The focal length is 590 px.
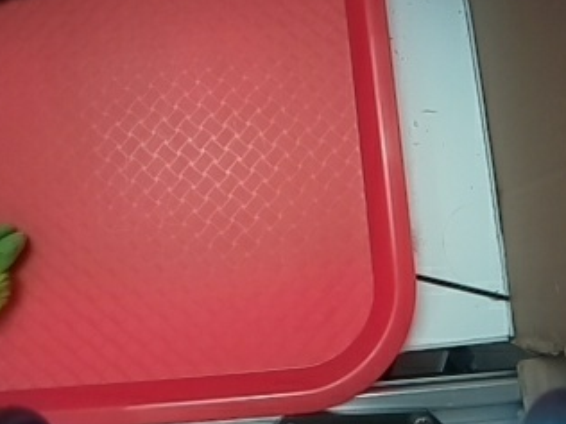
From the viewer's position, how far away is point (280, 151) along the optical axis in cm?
29.8

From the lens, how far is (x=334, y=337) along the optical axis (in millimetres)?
287

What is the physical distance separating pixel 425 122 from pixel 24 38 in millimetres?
212

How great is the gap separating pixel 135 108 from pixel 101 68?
0.03 meters

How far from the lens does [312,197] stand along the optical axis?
29.6 centimetres

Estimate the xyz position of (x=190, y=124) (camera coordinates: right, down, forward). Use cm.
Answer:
(-4.7, -4.4, 30.0)

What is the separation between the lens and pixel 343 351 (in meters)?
0.29

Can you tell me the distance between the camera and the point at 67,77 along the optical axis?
0.30 metres

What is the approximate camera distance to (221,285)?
0.29 meters

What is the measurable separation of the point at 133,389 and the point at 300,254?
0.341ft

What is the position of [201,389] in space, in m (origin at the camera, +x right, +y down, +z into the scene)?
(-0.039, 0.085, 0.279)

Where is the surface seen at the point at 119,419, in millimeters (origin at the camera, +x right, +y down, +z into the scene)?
(-77, 98, 273)

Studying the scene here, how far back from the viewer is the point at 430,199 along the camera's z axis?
29.7cm

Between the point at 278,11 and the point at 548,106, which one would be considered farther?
the point at 278,11

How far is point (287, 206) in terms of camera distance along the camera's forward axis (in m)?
0.29

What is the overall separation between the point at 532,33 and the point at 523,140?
46 mm

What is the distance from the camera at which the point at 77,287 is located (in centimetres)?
28.9

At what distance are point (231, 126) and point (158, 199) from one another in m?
0.05

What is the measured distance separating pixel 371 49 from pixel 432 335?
14.5 cm

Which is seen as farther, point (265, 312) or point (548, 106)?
point (265, 312)
